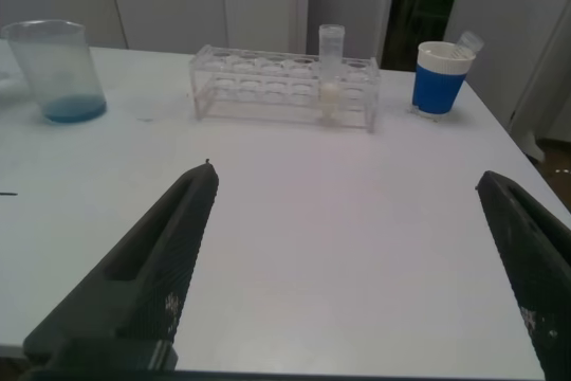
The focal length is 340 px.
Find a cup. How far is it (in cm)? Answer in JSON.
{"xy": [442, 70], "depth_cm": 45.4}
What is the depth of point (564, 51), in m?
1.404
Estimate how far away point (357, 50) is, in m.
1.208
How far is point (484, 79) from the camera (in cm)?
148.4
